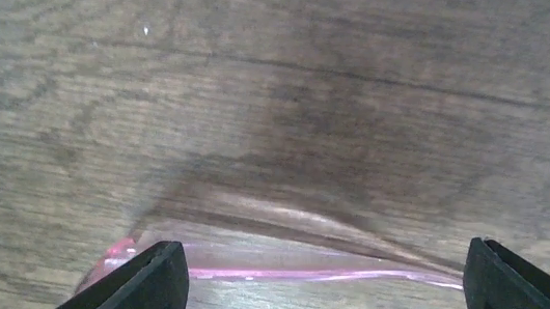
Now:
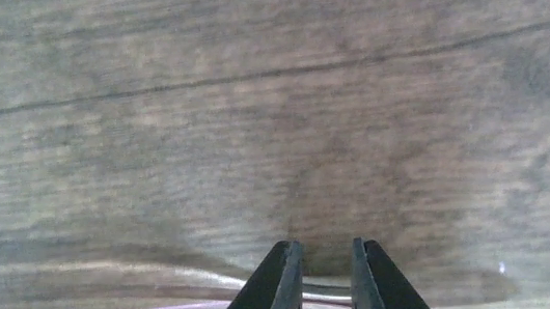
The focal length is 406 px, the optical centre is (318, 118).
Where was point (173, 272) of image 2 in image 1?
[345, 227]
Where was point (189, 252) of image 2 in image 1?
[364, 214]
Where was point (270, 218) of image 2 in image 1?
[439, 204]
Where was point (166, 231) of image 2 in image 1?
[352, 192]
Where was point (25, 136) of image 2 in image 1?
[264, 85]
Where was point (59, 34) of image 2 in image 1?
[324, 17]
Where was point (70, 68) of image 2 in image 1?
[322, 45]
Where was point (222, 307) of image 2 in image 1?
[374, 266]
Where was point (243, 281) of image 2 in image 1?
[399, 249]
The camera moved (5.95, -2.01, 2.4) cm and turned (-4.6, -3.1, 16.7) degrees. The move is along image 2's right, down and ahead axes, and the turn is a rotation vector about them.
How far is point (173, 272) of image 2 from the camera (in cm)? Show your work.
In image 1: (345, 227)
Lens distortion: small
With the camera's turn undone = (345, 227) rotated by (4.6, 3.1, -16.7) degrees = (391, 178)
Shift in x = 391 − 173 = 218 px
Pixels from centre = 391 − 318 = 73 px
Depth = (focal length × move right − pixels from centre × move ahead) ÷ shift = (406 × 5.95 − 73 × 2.4) ÷ 218 = (2415.7 − 175.2) ÷ 218 = 2240.5 ÷ 218 = 10.3 cm
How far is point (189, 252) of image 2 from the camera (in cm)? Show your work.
In image 1: (364, 214)
Lens distortion: small
With the camera's turn undone = (364, 214) rotated by (4.6, 3.1, -16.7) degrees = (406, 161)
Shift in x = 406 − 189 = 217 px
Pixels from centre = 406 − 318 = 88 px
Depth = (focal length × move right − pixels from centre × move ahead) ÷ shift = (406 × 5.95 − 88 × 2.4) ÷ 217 = (2415.7 − 211.2) ÷ 217 = 2204.5 ÷ 217 = 10.2 cm
